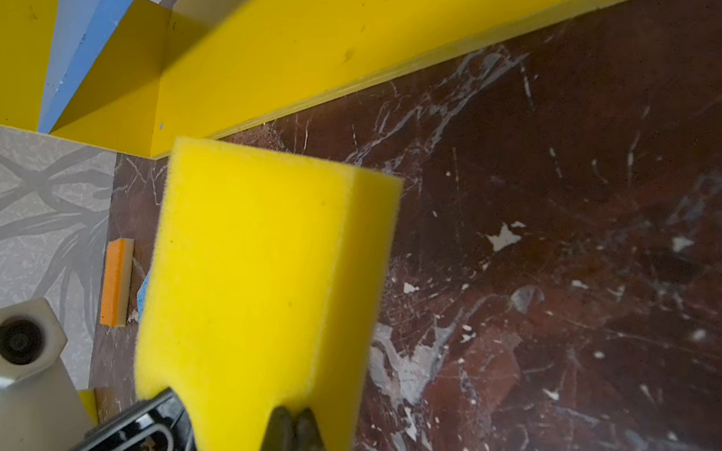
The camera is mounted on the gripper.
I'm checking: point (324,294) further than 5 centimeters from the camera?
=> Yes.
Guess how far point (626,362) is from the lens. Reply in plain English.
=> Close to 14.6 centimeters.
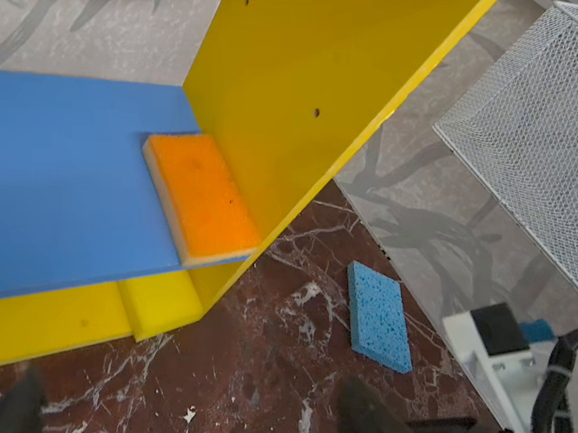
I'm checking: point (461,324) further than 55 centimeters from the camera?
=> No.
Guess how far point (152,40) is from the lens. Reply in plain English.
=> Close to 57.2 centimeters.
